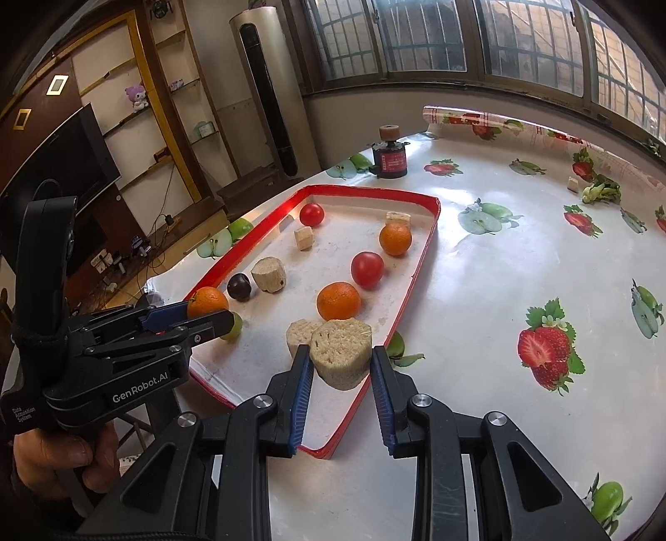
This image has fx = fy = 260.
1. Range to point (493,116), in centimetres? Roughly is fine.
39
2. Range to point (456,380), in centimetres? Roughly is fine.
17
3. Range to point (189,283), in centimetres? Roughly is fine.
31
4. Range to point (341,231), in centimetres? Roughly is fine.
32
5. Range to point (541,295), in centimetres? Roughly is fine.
19
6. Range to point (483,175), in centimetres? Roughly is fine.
37
